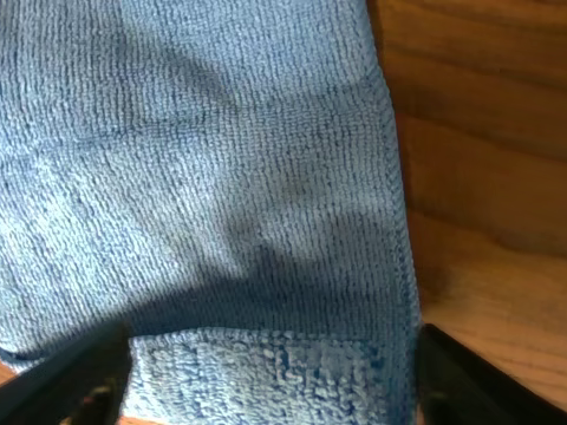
depth from camera for the spot at pixel <214, 368>
A rough figure will do.
Around 4 inches
So how far away from us is the spot at pixel <200, 252> in this picture? A rough figure will do.
Around 5 inches
What's the range from the camera to the spot at pixel <327, 261>? A rough figure will do.
Around 4 inches
How far off is the spot at pixel <313, 308> from whoever took this picture? A rough figure will do.
Around 5 inches
What is the distance between the camera and the spot at pixel <104, 78>? A rough figure will do.
Around 5 inches
